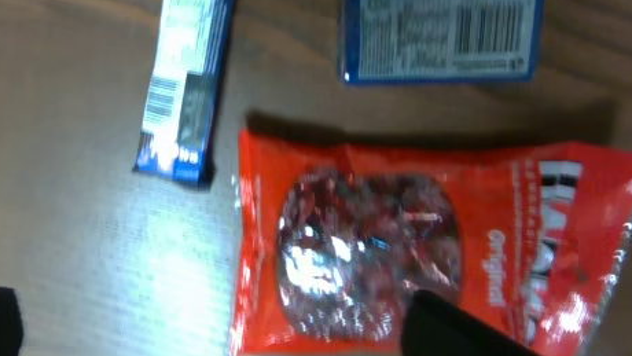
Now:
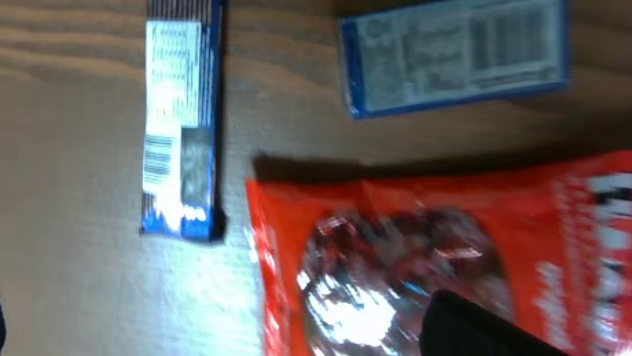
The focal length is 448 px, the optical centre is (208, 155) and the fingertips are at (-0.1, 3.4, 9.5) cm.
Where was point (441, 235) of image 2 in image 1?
[409, 199]
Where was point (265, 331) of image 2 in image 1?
[237, 277]
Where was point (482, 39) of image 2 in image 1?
[467, 25]
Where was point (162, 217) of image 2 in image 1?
[156, 158]
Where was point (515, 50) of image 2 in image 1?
[493, 39]
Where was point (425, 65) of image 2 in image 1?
[414, 42]
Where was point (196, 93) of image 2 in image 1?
[205, 42]
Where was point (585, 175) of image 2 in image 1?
[539, 159]
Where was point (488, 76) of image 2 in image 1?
[467, 59]
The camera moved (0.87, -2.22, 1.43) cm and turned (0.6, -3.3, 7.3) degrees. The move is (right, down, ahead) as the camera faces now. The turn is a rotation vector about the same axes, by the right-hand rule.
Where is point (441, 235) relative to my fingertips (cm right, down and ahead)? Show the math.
Match in image 1: (409, 199)
Lens distortion: small
Corrected for the turn = (409, 199) rotated by (-0.6, 3.3, -7.3) degrees = (445, 177)
Parallax in y = 177 - 235 = -58 px
Pixels from centre = 177 - 155 = 22 px
Depth = (focal length * move down - pixels from centre * move ahead) / parallax = (448 * (-2.22) - 22 * 1.43) / (-58) = (-994.56 - 31.46) / (-58) = -1026.02 / (-58) = 17.7 cm
Right of the camera = (x - centre x) * depth / focal length = (441 - 208) * 17.7 / 448 = 9.2 cm
Down from the camera = (y - centre y) * depth / focal length = (235 - 155) * 17.7 / 448 = 3.2 cm
From the fingertips = (right, down, depth) - fingertips = (9.2, 3.2, 17.7) - (-0.1, 3.4, 9.5) = (9.3, -0.2, 8.2) cm
Between the fingers? no
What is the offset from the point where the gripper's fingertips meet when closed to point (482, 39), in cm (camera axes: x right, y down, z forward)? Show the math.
Match in image 1: (467, 25)
Lens distortion: small
Corrected for the turn = (467, 25) rotated by (-0.6, 3.3, -7.3) degrees = (482, -9)
Parallax in y = -9 - 39 = -48 px
Pixels from centre = -9 - 155 = -164 px
Depth = (focal length * move down - pixels from centre * move ahead) / parallax = (448 * (-2.22) - (-164) * 1.43) / (-48) = (-994.56 - (-234.52)) / (-48) = -760.04 / (-48) = 15.8 cm
Right of the camera = (x - centre x) * depth / focal length = (482 - 208) * 15.8 / 448 = 9.7 cm
Down from the camera = (y - centre y) * depth / focal length = (39 - 155) * 15.8 / 448 = -4.1 cm
From the fingertips = (right, down, depth) - fingertips = (9.7, -4.1, 15.8) - (-0.1, 3.4, 9.5) = (9.8, -7.5, 6.3) cm
Between the fingers? no
